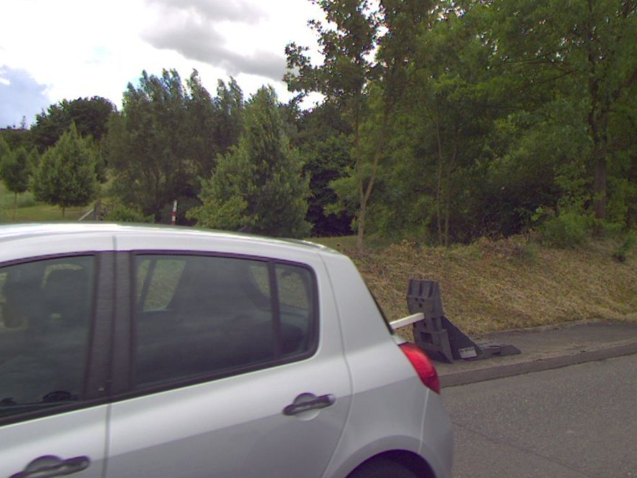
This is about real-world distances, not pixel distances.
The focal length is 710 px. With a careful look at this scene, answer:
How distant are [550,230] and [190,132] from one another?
2141 inches

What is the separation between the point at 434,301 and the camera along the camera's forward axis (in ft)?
10.0

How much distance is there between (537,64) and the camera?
60.0 ft

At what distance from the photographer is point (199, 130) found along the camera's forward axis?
65805mm

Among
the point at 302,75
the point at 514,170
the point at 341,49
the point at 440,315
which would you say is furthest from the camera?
the point at 514,170

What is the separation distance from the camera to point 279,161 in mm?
27038

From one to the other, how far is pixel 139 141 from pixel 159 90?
5.09 metres

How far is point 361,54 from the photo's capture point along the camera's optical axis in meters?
12.4

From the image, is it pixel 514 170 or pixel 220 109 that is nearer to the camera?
pixel 514 170

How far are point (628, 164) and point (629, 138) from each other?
60.6 inches

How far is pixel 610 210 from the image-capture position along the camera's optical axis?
1542 centimetres

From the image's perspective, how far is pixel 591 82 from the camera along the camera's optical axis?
14.0 metres

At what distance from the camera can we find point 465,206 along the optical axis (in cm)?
2006

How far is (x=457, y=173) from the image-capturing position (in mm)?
20690

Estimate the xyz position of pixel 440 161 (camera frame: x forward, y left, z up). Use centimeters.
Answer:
(2129, -361, 225)

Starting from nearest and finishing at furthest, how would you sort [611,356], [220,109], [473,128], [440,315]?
[440,315] → [611,356] → [473,128] → [220,109]

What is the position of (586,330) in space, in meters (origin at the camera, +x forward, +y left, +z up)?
(9.00, -3.32, -1.09)

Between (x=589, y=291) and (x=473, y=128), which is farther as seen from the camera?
(x=473, y=128)

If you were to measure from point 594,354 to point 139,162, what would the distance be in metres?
60.2

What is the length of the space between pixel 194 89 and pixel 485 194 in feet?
156

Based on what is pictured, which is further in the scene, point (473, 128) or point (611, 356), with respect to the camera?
point (473, 128)

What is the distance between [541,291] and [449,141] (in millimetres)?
9411

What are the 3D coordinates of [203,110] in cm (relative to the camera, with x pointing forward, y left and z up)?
(6407, 1062, 1132)
